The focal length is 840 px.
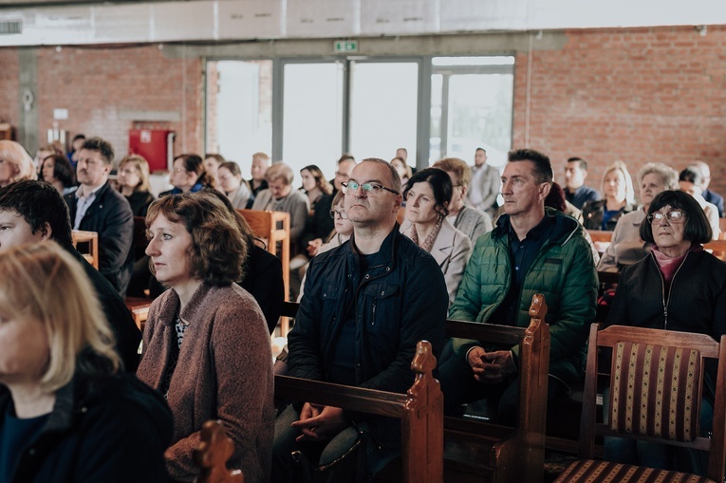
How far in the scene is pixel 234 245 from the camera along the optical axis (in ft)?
7.73

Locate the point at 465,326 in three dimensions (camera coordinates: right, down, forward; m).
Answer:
(0.38, 0.32, 3.15)

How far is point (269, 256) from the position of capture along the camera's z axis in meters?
3.36

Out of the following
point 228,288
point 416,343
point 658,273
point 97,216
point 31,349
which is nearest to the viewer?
point 31,349

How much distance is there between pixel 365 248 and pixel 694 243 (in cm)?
141

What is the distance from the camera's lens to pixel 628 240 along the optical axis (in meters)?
5.34

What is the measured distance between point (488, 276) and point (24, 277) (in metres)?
2.52

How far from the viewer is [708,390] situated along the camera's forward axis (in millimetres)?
3195

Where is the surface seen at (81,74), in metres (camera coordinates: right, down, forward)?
(-4.30, -2.55, 12.84)

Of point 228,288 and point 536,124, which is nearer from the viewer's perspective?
point 228,288

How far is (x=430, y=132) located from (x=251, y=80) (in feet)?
9.36

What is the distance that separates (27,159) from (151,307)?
12.0ft

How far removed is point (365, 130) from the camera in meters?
11.1

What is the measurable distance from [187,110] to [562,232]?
9.26 meters

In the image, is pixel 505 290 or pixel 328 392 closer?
pixel 328 392

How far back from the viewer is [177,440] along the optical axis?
2.18 metres

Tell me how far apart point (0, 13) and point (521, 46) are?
8.05m

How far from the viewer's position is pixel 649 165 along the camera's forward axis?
552 centimetres

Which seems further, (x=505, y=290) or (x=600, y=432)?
(x=505, y=290)

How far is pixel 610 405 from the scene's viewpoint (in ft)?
9.16

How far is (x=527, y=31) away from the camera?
386 inches

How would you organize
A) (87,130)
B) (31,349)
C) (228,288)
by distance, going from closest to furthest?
(31,349), (228,288), (87,130)

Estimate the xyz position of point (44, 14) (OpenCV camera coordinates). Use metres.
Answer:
(-4.70, -3.34, 12.40)
